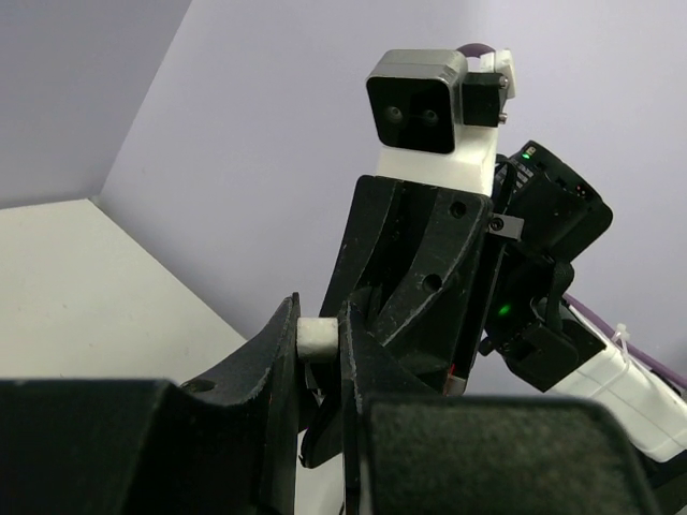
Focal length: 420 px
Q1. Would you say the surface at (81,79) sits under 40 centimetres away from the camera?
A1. no

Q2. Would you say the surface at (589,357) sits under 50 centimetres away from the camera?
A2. yes

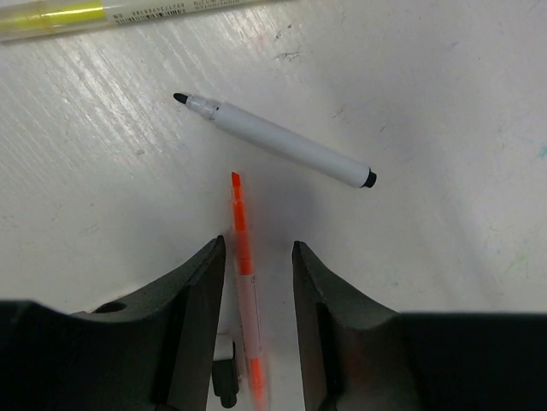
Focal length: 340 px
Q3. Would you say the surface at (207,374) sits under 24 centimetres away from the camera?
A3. yes

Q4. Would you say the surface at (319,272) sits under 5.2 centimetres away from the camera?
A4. no

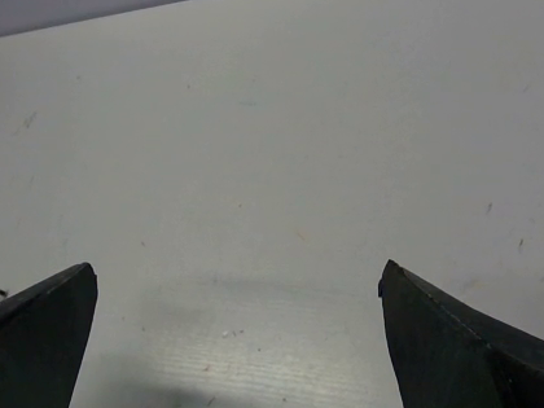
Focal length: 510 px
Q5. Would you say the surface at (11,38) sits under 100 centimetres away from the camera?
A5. yes

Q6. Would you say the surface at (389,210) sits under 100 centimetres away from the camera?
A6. yes

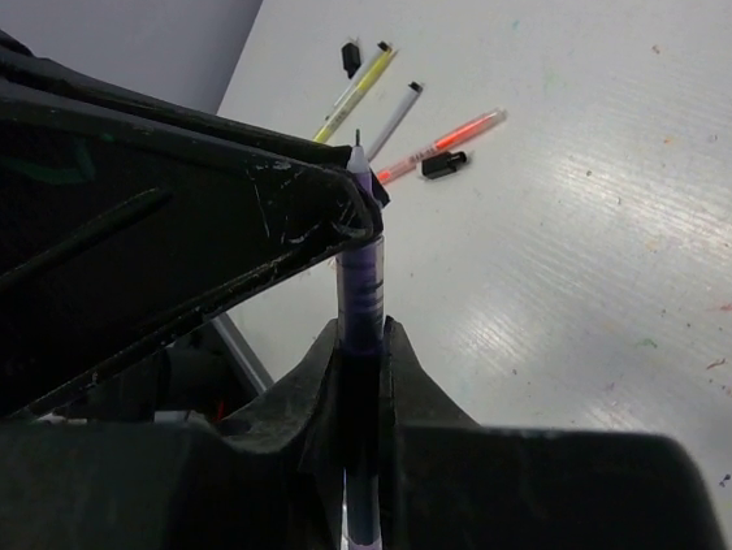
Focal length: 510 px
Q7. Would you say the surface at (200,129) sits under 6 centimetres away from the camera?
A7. no

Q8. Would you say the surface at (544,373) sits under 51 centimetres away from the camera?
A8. yes

